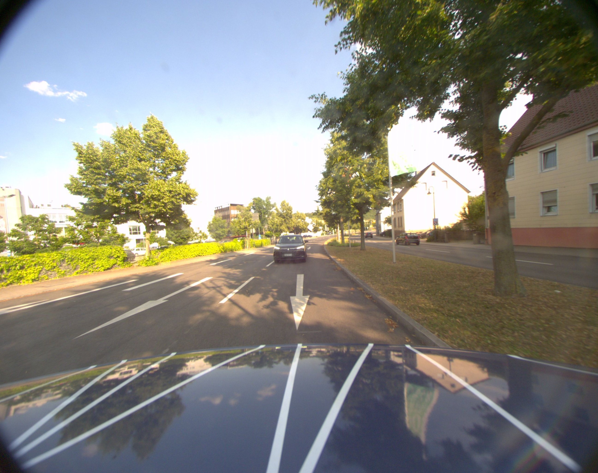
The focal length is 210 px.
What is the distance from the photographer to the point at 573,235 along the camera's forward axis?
1242 centimetres

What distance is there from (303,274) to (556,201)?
17.1 metres

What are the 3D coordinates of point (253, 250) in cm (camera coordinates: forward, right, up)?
(2439, -544, -138)

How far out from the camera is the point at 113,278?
9508mm

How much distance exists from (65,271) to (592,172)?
27158mm

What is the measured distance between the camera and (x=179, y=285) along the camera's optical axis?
25.5 ft

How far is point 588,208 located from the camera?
1178 cm

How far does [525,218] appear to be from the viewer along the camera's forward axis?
15.1 m

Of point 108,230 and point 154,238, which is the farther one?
point 154,238

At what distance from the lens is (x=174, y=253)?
15.2m

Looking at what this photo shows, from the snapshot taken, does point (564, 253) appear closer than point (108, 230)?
Yes

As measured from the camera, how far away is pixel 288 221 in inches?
1839

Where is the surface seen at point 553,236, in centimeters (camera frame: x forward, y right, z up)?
(1344, 1619, 14)

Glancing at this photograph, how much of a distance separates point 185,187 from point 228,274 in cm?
615

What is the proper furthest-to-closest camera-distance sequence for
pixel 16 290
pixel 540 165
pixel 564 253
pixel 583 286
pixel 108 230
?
pixel 108 230 > pixel 540 165 > pixel 564 253 > pixel 16 290 > pixel 583 286

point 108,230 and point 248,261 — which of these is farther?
point 108,230

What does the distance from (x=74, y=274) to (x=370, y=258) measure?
14.8 meters

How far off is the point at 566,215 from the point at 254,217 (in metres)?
27.8

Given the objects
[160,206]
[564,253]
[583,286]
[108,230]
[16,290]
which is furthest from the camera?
[108,230]

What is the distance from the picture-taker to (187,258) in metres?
16.2

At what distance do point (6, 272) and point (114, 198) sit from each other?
172 inches

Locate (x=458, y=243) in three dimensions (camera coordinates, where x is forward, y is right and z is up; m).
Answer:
(22.10, 16.62, -0.52)

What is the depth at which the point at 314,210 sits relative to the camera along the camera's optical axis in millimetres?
25310
